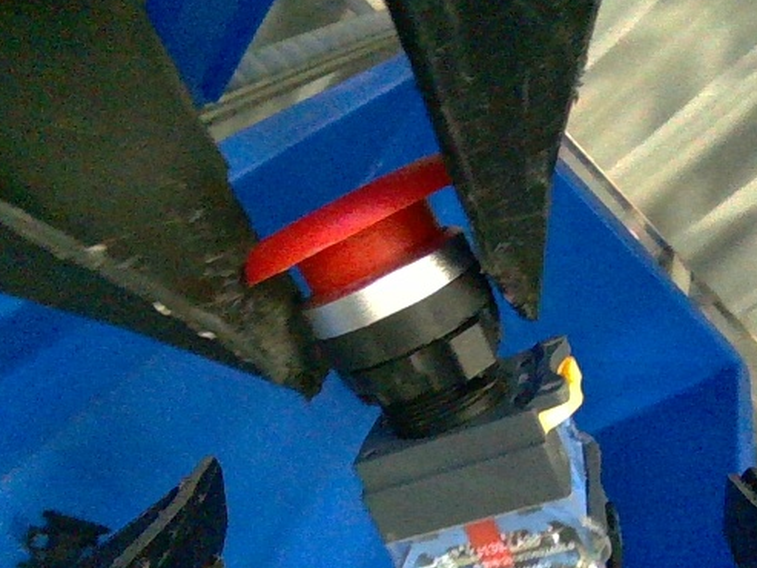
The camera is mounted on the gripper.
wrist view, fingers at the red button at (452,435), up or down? up
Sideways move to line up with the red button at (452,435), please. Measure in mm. 3 millimetres to the left
